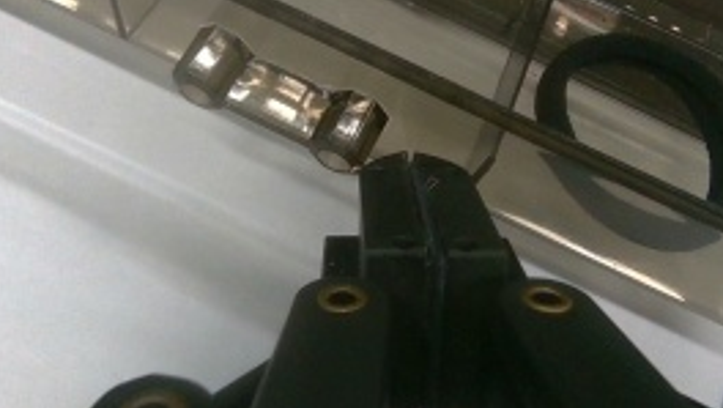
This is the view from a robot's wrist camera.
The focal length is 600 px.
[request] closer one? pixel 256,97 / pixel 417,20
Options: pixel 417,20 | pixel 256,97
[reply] pixel 256,97
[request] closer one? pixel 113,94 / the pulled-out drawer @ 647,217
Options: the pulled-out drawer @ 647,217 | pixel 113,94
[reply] the pulled-out drawer @ 647,217
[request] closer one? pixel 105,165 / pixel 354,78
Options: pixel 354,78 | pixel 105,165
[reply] pixel 354,78
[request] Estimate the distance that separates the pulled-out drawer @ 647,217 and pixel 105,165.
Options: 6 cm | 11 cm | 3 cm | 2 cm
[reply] 11 cm
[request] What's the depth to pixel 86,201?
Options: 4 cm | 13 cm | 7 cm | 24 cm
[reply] 13 cm
